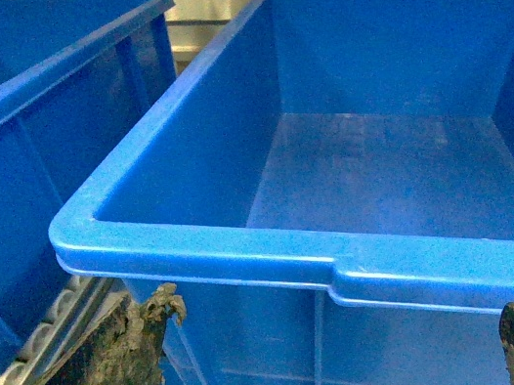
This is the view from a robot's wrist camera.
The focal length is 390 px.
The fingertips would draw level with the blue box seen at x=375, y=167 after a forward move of 0.381 m.
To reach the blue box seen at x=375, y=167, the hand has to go right.
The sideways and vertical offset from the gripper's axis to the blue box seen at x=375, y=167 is 0.084 m right and 0.114 m down.
